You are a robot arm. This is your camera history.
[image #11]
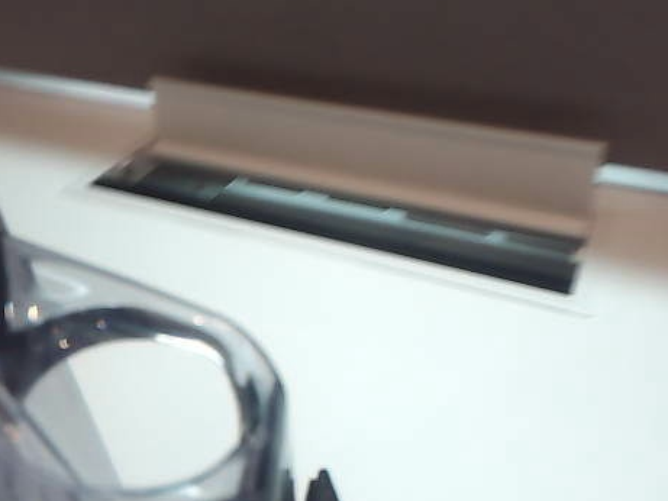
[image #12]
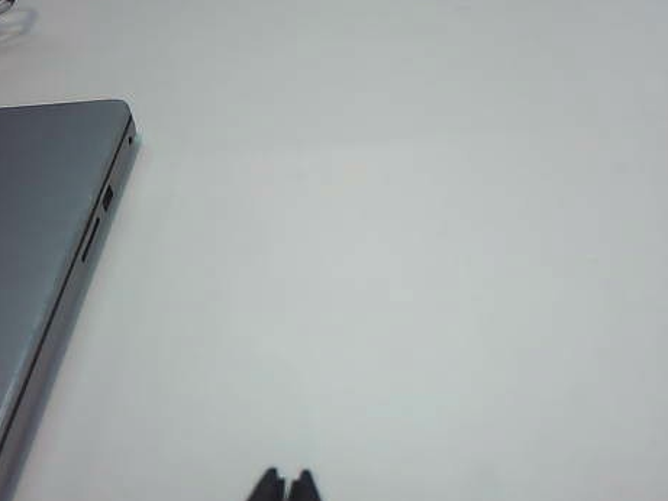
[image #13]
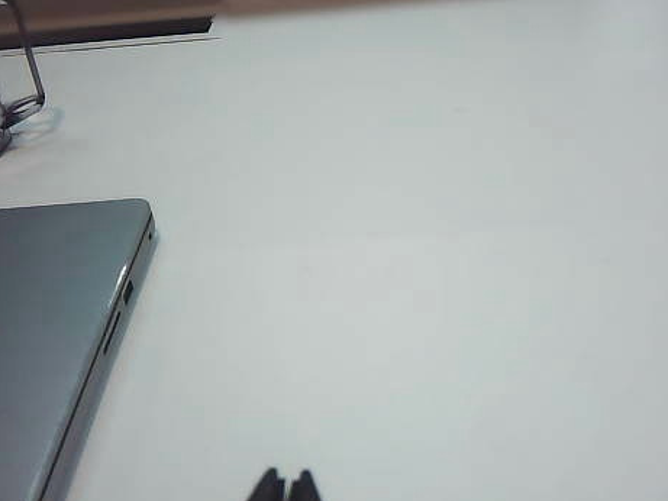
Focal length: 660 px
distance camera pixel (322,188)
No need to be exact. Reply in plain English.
Close to 39 cm.
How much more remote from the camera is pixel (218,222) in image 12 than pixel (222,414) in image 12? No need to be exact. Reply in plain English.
Approximately 7 cm.
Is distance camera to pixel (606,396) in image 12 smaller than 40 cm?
Yes
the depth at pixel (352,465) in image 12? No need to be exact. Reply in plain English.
It's about 20 cm away.
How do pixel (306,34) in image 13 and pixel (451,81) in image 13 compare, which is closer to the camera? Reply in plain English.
The nearer one is pixel (451,81) in image 13.
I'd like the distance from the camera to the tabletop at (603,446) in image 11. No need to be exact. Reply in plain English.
I'd say 30 cm.
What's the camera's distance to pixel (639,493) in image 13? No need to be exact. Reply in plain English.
Around 22 cm.
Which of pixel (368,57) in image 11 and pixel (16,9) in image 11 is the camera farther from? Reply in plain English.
Pixel (16,9) in image 11.
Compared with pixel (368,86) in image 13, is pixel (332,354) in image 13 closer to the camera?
Yes
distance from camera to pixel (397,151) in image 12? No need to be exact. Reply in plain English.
Roughly 31 cm.
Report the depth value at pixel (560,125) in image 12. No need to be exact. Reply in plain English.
31 cm or so.
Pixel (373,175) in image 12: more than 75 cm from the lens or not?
No
